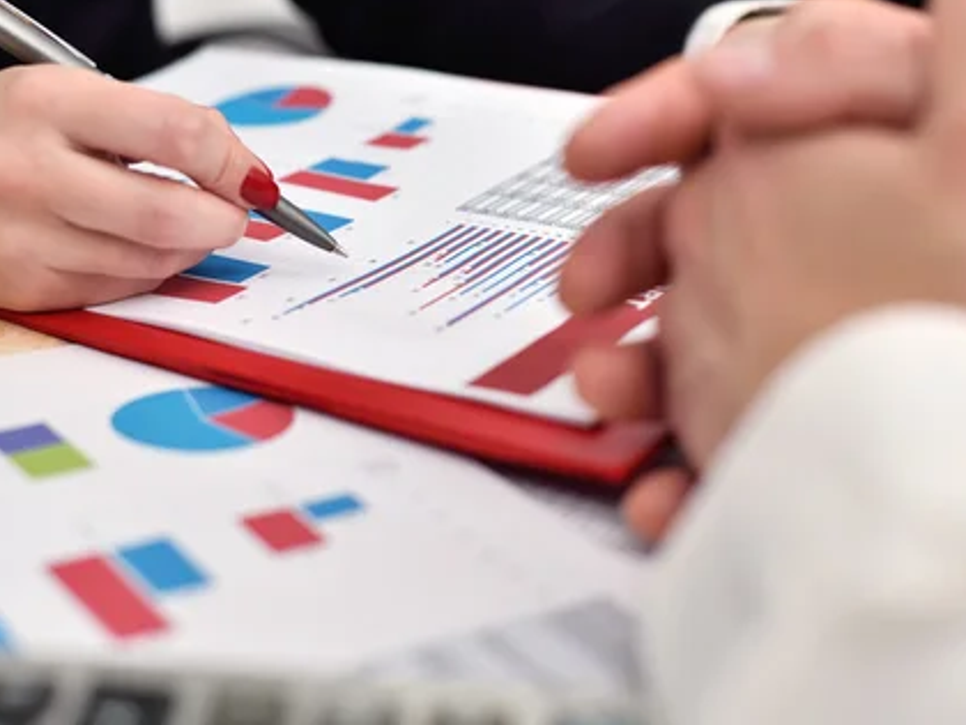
Measured from the camera, the closer of the red folder located at (353, 397) and the document with colorful graphs located at (401, 229) is the red folder.
